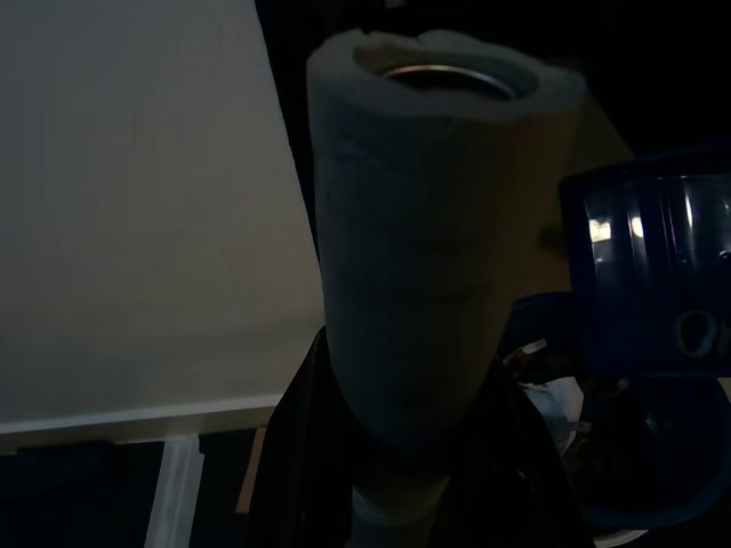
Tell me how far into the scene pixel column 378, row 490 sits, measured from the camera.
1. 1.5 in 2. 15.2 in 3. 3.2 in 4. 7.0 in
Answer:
3
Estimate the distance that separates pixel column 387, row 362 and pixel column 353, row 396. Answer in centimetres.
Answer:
1.1 cm.
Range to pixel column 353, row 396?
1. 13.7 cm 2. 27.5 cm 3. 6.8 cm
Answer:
3
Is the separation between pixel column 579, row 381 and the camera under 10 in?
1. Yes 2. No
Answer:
2
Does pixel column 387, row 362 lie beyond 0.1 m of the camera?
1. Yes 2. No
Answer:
2
